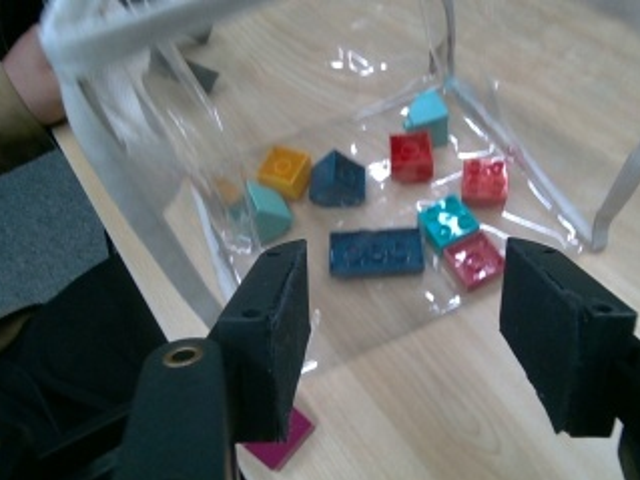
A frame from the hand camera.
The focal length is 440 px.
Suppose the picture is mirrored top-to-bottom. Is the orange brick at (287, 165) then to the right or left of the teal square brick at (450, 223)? Left
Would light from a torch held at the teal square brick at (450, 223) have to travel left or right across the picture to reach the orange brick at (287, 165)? Left
